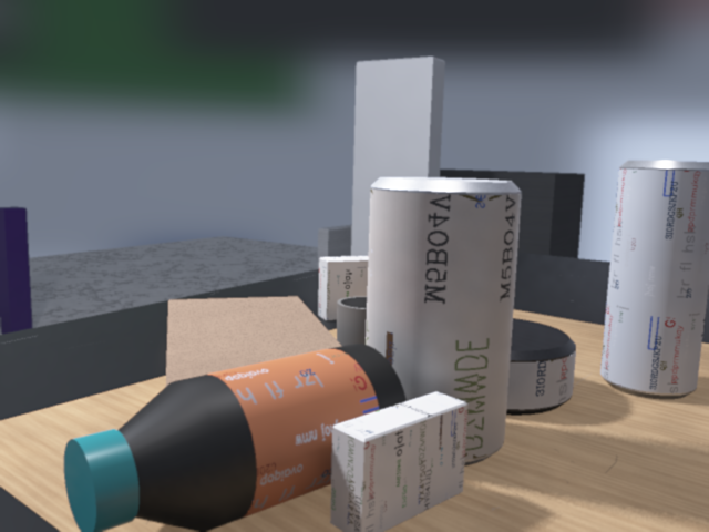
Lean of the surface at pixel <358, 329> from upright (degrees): 1 degree
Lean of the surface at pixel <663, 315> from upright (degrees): 0 degrees
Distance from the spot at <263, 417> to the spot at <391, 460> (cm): 5 centimetres
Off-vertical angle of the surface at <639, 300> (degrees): 0 degrees
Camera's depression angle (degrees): 9 degrees
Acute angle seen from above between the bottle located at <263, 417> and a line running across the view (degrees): 41 degrees
